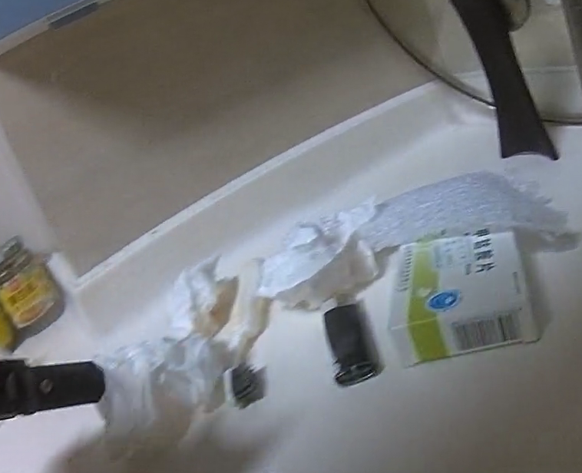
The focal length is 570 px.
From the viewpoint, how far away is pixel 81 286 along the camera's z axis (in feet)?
1.53

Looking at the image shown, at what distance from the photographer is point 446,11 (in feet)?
1.99

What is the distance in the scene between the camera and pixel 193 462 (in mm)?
285

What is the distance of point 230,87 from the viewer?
524 millimetres

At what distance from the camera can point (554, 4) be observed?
0.50 meters

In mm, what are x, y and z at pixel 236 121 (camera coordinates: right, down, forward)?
(-53, -108, 533)

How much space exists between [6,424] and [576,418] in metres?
0.44

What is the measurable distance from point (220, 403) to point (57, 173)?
0.834 feet

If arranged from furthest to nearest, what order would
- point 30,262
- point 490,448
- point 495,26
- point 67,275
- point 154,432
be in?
point 30,262 → point 67,275 → point 495,26 → point 154,432 → point 490,448

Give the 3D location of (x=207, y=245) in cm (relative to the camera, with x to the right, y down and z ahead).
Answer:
(-7.5, 0.6, 51.7)

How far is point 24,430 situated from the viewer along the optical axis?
40.6 cm

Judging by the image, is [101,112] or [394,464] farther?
[101,112]

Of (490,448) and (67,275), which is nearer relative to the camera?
(490,448)

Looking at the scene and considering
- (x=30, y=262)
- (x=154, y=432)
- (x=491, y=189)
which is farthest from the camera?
(x=30, y=262)

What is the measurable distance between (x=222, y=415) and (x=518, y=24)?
0.37 meters

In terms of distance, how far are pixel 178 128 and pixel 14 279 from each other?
0.836 feet

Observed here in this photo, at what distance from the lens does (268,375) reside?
1.084 ft

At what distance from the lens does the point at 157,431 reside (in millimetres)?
305

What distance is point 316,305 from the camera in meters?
0.37

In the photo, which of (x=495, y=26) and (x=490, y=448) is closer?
(x=490, y=448)

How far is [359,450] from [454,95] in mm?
496

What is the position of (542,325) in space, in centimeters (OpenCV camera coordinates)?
(12.7, 4.3, 26.9)

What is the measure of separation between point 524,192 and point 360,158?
0.883 ft
